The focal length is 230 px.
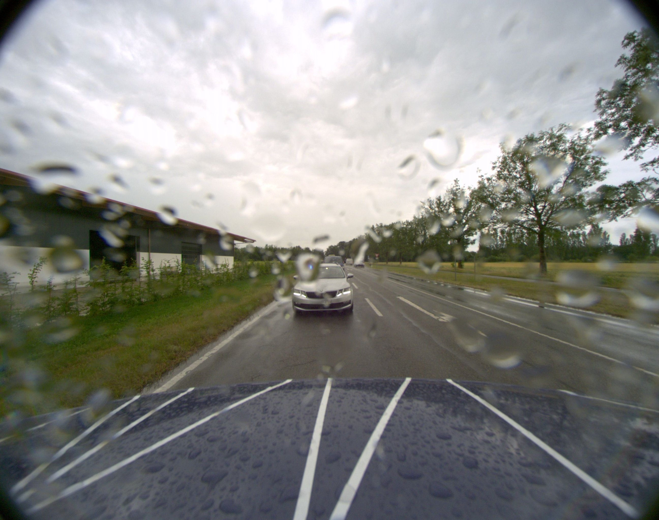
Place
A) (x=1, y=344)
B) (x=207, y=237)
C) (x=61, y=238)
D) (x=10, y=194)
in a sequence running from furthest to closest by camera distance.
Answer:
(x=207, y=237)
(x=61, y=238)
(x=10, y=194)
(x=1, y=344)

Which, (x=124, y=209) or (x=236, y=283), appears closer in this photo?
(x=236, y=283)

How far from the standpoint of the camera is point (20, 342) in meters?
5.31

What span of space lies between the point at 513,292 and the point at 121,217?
36744 mm

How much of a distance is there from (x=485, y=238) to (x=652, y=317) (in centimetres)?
1698

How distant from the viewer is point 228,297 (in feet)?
40.1

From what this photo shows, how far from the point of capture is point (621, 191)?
496 inches

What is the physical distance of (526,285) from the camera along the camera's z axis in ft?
48.3

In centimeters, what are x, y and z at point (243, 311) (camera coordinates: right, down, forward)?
(-268, 151, 714)

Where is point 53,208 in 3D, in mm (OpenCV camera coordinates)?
(-23705, -4634, 19773)

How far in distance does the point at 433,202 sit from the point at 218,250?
137ft

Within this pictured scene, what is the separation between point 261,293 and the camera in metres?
11.9

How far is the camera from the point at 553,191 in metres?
18.4

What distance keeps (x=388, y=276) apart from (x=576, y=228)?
579 inches

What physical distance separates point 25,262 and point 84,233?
5.14 meters

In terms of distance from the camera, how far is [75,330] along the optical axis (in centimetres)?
631

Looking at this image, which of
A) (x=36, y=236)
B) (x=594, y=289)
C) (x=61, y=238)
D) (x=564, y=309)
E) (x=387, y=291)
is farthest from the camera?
(x=61, y=238)

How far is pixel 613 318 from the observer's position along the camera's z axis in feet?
21.0

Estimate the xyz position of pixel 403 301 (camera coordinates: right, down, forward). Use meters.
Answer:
(2.77, 1.48, 8.85)

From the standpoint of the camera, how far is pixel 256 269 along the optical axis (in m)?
23.0

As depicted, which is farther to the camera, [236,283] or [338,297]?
[236,283]

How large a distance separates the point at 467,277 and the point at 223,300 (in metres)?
20.0
